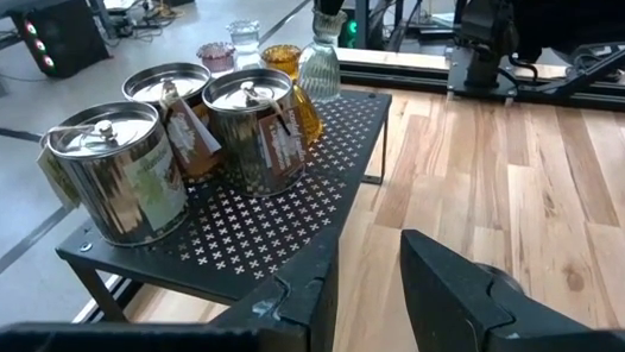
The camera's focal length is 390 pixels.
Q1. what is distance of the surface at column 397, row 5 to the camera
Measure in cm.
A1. 300.0 centimetres from the camera.

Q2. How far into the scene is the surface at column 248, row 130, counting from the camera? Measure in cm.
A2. Roughly 30.6 centimetres.

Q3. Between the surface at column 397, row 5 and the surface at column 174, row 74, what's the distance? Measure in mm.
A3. Around 3015 millimetres, point to point.

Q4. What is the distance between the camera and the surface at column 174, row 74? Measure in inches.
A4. Depth: 14.5 inches.

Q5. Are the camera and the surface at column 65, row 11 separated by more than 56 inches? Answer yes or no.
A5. Yes

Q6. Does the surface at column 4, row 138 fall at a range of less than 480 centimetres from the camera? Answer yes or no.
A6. Yes

